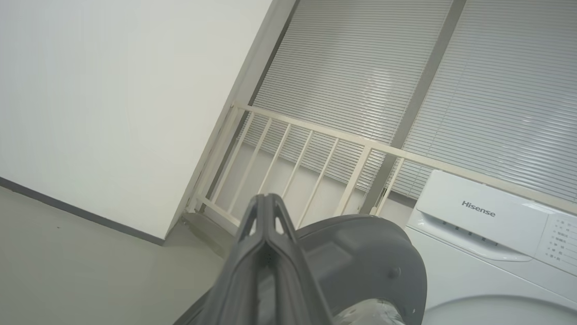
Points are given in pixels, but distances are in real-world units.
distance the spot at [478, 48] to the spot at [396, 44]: 45.9 cm
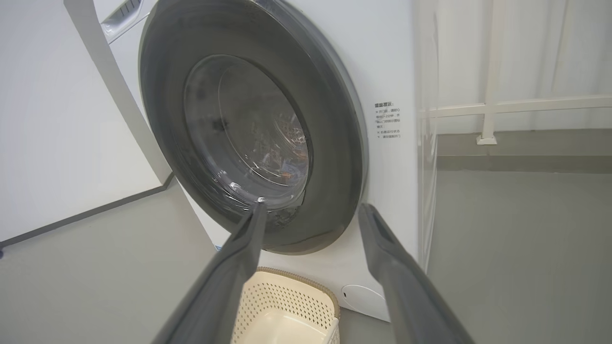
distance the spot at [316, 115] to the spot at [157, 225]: 135.3 cm
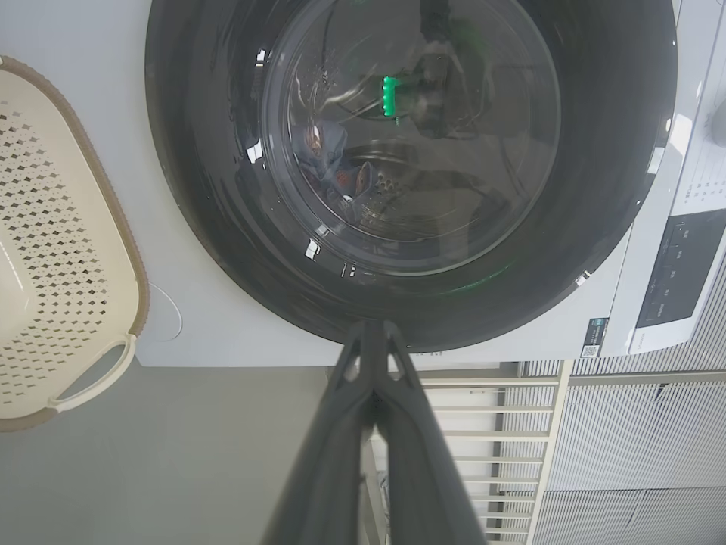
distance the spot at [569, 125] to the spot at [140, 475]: 78.9 cm
